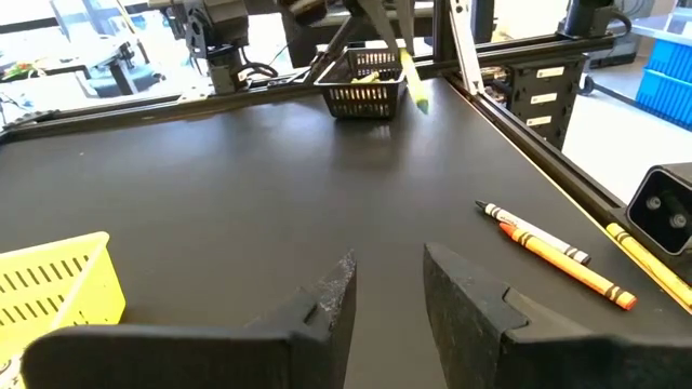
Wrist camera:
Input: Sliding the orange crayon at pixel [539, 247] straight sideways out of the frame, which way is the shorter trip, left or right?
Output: right
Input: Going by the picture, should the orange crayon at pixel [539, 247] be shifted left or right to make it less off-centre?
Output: left
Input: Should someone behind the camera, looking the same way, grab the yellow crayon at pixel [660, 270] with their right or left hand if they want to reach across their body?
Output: left
